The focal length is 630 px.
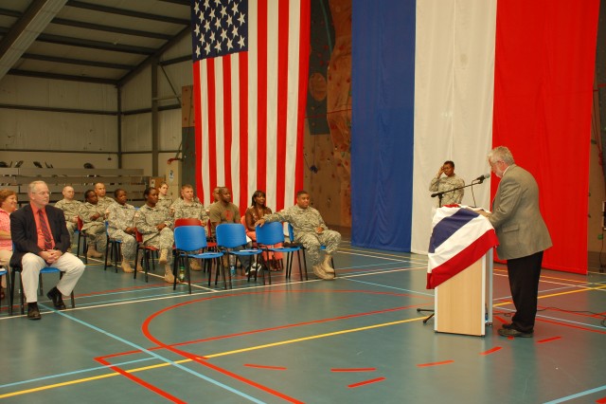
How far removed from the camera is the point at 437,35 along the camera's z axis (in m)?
12.1

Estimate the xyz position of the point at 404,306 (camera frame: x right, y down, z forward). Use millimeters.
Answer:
(1211, 1245, 7520)

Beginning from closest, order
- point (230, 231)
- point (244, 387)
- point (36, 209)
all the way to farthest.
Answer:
1. point (244, 387)
2. point (36, 209)
3. point (230, 231)

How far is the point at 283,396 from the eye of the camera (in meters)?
4.36

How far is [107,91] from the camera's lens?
92.5 ft

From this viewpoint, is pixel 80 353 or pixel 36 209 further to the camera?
pixel 36 209

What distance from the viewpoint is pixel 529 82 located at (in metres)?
10.6

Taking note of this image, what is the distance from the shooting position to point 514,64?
10.8m

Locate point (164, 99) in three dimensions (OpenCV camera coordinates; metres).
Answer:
(-5.73, -4.24, 26.09)

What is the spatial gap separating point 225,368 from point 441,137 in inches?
321

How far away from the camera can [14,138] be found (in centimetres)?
2536

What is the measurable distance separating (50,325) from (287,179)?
756 centimetres

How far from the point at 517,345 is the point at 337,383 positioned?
6.62 feet

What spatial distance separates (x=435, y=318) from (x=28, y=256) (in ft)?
14.1

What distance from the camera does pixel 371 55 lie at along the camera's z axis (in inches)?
530

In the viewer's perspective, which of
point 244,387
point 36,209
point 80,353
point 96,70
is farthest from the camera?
point 96,70

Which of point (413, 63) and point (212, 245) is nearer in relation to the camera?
point (212, 245)

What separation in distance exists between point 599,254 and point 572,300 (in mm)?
4218

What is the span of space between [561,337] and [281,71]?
29.3ft

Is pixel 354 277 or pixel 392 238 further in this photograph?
pixel 392 238

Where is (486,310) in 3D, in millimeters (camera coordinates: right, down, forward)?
(1930, 1142, 6656)

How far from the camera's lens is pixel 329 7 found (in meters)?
18.1

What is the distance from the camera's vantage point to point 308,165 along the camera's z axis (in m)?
19.8
